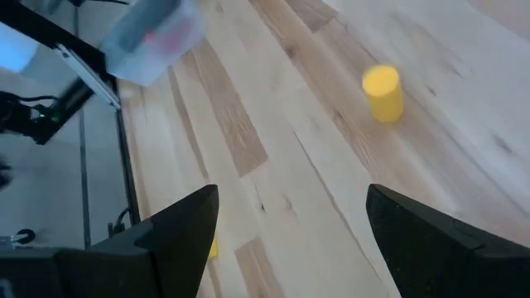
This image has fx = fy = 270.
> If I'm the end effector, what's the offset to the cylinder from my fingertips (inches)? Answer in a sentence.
Along the gripper's own axes, the cylinder is offset from the fingertips by 3.3 inches right, 0.9 inches up and 5.2 inches forward.
